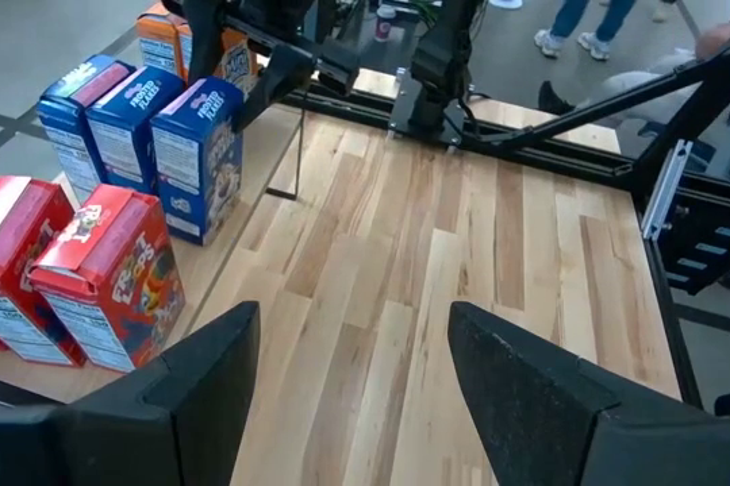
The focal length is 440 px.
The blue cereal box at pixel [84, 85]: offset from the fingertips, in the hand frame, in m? 0.188 m left / 0.058 m up / 0.250 m forward
